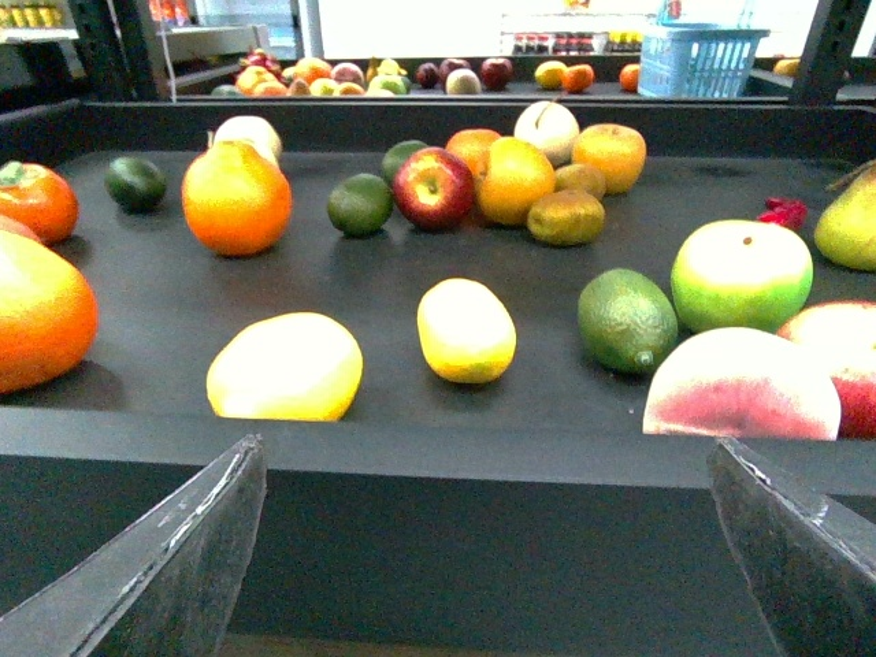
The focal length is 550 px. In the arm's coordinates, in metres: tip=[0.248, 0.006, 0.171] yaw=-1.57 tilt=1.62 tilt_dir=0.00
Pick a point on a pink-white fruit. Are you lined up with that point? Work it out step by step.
Pink-white fruit: pixel (741, 389)
Going straight down, the gripper lands: below the picture
Error right in the picture ≈ 0.116 m
Error up in the picture ≈ 0.110 m
Picture right, in the arm's axes = (cos(yaw), sin(yaw)) = (cos(-1.57), sin(-1.57)) = (0.001, -1.000)
Picture up, in the arm's axes = (-sin(yaw), cos(yaw)) = (1.000, 0.001)
Move = error right × picture right + error up × picture up = 0.116 × (0.001, -1.000) + 0.110 × (1.000, 0.001) = (0.110, -0.116) m
New position = tip + move = (0.248, 0.006) + (0.110, -0.116) = (0.358, -0.110) m
Length of the move = √(0.110² + (-0.116)²) = 0.160 m
Lined up (within 0.02 m)? 0.160 ≥ 0.02, so no
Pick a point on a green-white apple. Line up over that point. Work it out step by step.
Green-white apple: pixel (741, 273)
Going straight down, the gripper lands: below the picture
Error right in the picture ≈ 0.180 m
Error up in the picture ≈ 0.240 m
Picture right, in the arm's axes = (cos(yaw), sin(yaw)) = (cos(-1.57), sin(-1.57)) = (0.001, -1.000)
Picture up, in the arm's axes = (-sin(yaw), cos(yaw)) = (1.000, 0.001)
Move = error right × picture right + error up × picture up = 0.180 × (0.001, -1.000) + 0.240 × (1.000, 0.001) = (0.240, -0.180) m
New position = tip + move = (0.248, 0.006) + (0.240, -0.180) = (0.488, -0.174) m
Length of the move = √(0.240² + (-0.180)²) = 0.300 m
Lined up before moving (within 0.02 m)? 0.300 ≥ 0.02, so no
